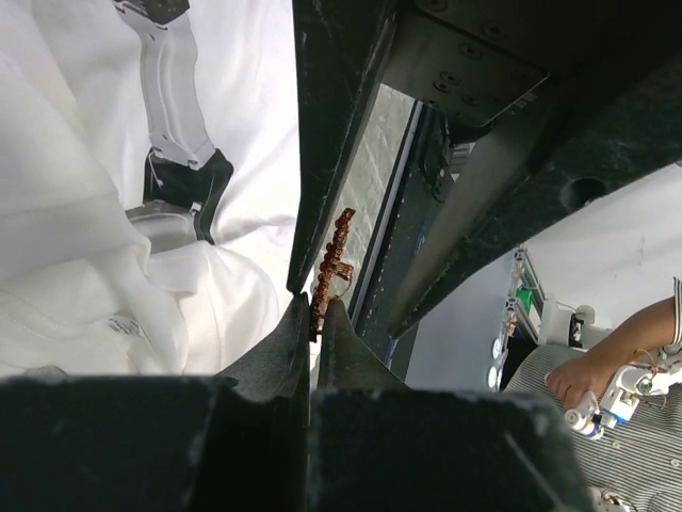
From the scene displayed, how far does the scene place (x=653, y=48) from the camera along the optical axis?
0.062 m

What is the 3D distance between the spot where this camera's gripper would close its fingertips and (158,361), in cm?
13.3

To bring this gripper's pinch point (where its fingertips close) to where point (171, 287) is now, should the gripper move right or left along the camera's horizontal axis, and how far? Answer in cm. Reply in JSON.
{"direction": "left", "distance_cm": 8.7}

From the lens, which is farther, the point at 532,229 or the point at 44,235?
the point at 44,235

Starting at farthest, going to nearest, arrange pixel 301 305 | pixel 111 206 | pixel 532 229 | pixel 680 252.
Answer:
pixel 680 252 → pixel 111 206 → pixel 301 305 → pixel 532 229

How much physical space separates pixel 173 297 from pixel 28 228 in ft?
0.313

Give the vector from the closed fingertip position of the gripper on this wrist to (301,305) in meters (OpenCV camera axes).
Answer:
(-0.006, -0.003, -0.017)

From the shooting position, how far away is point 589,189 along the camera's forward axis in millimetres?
85

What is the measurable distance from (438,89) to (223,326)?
0.679ft

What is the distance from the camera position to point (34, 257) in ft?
0.498

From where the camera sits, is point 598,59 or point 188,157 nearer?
point 598,59

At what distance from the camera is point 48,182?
146 mm

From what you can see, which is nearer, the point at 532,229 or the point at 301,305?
the point at 532,229

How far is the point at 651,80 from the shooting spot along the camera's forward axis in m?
0.063

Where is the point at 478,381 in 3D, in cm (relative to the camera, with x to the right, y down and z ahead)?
(26.2, 23.0, 78.0)

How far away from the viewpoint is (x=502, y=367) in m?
0.890

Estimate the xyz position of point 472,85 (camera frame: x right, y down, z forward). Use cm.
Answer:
(3.7, -4.9, 11.7)

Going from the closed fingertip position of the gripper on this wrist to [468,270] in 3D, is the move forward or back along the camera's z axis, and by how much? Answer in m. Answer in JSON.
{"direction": "back", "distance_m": 0.037}

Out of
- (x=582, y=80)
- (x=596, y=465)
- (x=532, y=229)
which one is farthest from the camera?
(x=596, y=465)

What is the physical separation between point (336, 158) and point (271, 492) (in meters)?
0.071

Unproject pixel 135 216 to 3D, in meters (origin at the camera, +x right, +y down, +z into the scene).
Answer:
(-0.120, -0.025, 0.243)

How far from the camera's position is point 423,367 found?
57.5 centimetres

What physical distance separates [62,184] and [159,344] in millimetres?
98

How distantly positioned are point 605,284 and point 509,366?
2.959 ft

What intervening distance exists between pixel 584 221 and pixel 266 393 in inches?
59.95

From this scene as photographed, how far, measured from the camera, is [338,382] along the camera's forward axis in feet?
0.254

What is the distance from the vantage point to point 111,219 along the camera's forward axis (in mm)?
168
